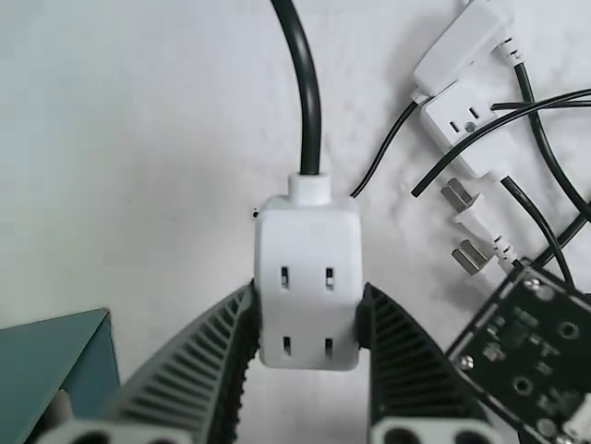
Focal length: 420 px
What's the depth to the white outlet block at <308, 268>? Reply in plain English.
The estimated depth of the white outlet block at <308, 268> from the camera is 11.6 cm.

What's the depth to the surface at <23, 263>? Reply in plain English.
The estimated depth of the surface at <23, 263> from the camera is 28.0 cm.

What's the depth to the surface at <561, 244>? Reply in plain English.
The estimated depth of the surface at <561, 244> from the camera is 21.5 cm.

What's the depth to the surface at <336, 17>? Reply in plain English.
The estimated depth of the surface at <336, 17> from the camera is 24.1 cm.

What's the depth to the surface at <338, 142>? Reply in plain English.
The estimated depth of the surface at <338, 142> from the camera is 24.0 cm.

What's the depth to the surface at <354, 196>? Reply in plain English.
The estimated depth of the surface at <354, 196> from the camera is 23.2 cm.

